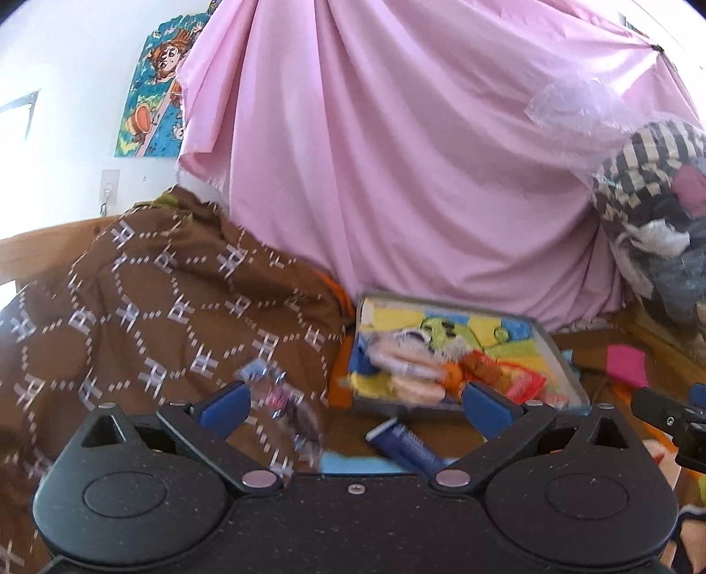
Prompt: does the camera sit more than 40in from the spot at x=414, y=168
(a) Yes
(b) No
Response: (b) No

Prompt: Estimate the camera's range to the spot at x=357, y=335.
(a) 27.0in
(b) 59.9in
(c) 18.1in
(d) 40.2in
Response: (c) 18.1in

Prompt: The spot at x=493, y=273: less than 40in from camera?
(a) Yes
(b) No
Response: (a) Yes

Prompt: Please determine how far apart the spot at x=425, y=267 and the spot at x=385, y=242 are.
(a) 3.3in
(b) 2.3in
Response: (a) 3.3in

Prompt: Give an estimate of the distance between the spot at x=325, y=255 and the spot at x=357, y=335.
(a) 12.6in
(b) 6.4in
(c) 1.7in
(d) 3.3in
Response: (b) 6.4in

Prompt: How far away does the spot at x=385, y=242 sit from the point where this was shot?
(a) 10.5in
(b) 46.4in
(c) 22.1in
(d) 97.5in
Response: (c) 22.1in

